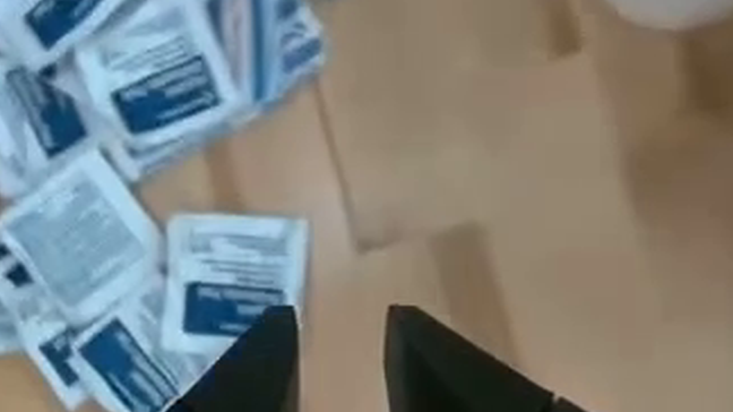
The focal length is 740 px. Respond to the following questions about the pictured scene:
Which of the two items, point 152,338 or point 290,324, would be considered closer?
point 290,324

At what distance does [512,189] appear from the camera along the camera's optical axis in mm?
245

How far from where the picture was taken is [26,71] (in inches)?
10.30

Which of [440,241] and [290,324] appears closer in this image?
[290,324]

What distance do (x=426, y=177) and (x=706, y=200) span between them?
85 millimetres

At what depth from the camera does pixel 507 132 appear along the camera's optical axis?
24.6cm

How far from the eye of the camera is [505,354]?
24.5cm

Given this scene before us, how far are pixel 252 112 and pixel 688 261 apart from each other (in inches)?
5.79

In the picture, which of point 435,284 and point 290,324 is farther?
point 435,284

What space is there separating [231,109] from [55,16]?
0.071 meters

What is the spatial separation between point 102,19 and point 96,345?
11.6 cm

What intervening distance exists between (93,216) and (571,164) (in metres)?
0.164

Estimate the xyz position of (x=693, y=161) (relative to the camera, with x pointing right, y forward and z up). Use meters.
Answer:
(0.098, 0.238, 0.013)

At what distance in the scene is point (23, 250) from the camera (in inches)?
10.14

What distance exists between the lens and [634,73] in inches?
9.46

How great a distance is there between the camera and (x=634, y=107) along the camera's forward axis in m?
0.240

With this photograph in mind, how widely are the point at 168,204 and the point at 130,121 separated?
32mm

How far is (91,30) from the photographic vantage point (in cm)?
25.2

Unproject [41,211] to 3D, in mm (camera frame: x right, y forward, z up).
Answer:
(-118, 260, -2)

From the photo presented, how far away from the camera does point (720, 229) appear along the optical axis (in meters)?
0.236

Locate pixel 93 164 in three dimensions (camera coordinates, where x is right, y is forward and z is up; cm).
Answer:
(-9.9, 26.1, 1.5)
